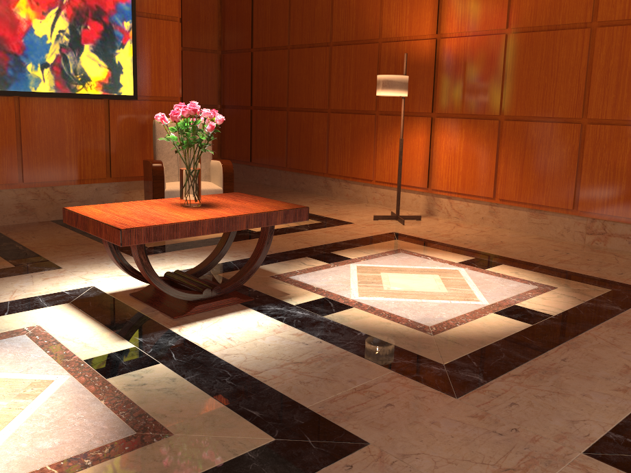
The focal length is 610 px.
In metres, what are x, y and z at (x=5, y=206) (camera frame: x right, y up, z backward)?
(-2.72, 0.27, -5.39)

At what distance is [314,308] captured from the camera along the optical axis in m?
3.44

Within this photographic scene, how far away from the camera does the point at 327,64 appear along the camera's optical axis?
7.35 meters

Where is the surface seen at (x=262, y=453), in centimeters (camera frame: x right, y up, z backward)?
(-17, -71, -202)

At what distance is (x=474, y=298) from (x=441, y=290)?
22 cm

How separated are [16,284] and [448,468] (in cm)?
289

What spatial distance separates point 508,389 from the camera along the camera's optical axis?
252cm

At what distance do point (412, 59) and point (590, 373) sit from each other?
176 inches

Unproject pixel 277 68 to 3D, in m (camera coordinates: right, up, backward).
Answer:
(-0.51, 2.26, -8.06)

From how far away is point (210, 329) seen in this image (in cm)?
309

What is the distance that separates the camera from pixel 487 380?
2587 millimetres

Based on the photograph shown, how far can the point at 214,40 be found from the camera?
8866 mm

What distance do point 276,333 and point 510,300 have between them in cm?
151

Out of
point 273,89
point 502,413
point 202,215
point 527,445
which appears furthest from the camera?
point 273,89

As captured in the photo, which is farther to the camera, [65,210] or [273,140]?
[273,140]

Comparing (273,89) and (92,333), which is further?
(273,89)

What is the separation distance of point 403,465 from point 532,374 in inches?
38.0

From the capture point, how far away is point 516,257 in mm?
4769

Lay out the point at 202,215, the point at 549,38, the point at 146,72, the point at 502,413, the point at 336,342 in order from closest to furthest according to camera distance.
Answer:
the point at 502,413
the point at 336,342
the point at 202,215
the point at 549,38
the point at 146,72

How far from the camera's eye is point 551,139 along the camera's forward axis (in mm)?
5367

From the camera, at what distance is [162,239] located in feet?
9.77

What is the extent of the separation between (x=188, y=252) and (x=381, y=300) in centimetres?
173

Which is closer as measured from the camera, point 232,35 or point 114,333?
point 114,333
